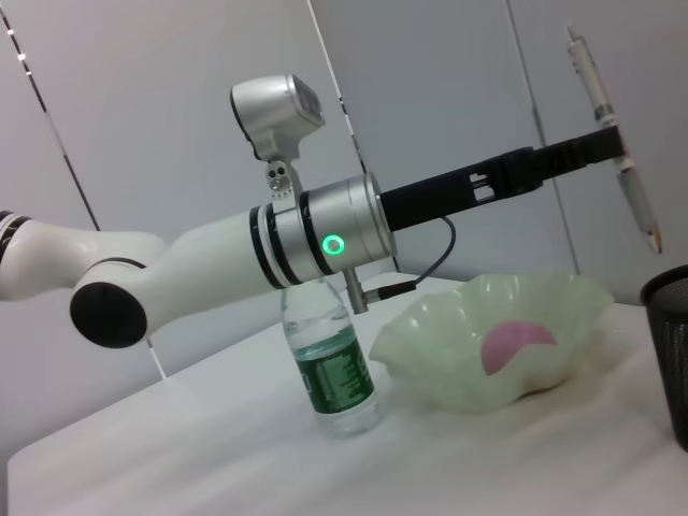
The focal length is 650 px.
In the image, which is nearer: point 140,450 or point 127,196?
point 140,450

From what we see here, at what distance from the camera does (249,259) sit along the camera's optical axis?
417 millimetres

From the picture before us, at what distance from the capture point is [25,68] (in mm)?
813

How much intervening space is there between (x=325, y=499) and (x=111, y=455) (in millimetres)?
326

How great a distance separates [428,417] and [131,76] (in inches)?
23.76

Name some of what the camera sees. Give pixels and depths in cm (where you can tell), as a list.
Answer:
- pale fruit plate (430, 344): 65.5 cm
- grey pen (640, 203)
- peach (516, 344): 53.6 cm

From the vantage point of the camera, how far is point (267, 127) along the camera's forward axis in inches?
15.79

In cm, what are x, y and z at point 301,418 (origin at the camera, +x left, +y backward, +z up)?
(5.0, -64.9, -15.8)

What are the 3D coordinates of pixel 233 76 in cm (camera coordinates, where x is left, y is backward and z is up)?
(16.7, -92.8, 26.0)

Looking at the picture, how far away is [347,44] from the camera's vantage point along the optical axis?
0.922m

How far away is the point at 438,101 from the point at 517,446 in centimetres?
45.6

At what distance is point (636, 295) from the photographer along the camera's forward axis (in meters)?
0.646

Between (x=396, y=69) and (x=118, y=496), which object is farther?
(x=396, y=69)

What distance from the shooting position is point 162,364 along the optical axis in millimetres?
928

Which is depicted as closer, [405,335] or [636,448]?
[636,448]

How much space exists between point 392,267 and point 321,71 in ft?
1.072

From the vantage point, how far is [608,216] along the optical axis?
637 mm

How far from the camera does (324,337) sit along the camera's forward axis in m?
0.558
